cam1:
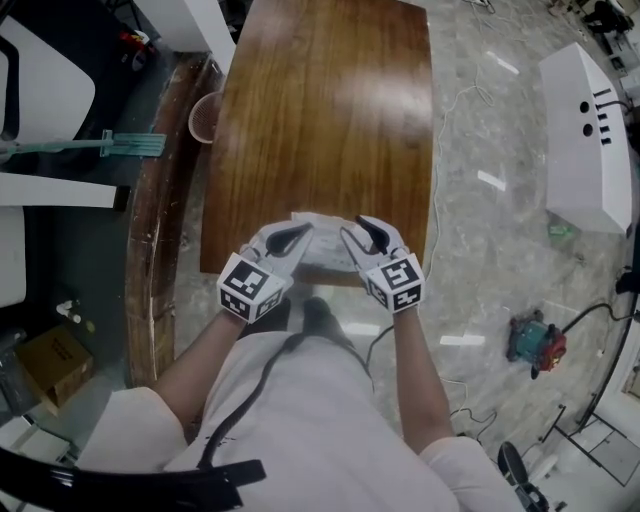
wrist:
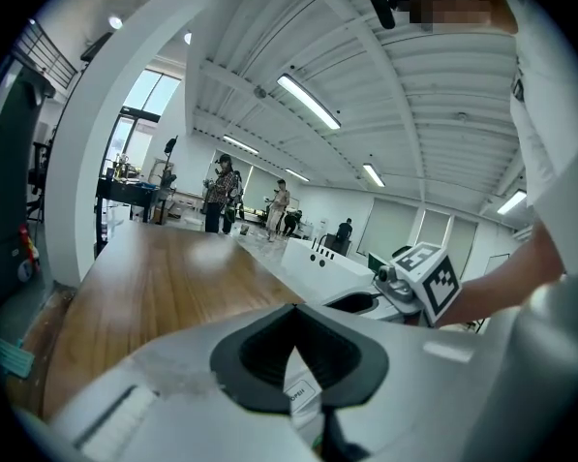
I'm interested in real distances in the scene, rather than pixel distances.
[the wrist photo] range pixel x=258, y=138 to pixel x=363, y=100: 3.09 metres
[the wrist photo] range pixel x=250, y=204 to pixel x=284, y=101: 3.22 metres
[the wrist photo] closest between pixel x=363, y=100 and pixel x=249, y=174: Pixel x=363, y=100
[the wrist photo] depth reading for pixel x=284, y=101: 2.05 metres
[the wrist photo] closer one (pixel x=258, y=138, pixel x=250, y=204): Pixel x=258, y=138
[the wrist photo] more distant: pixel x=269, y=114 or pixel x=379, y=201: Pixel x=379, y=201
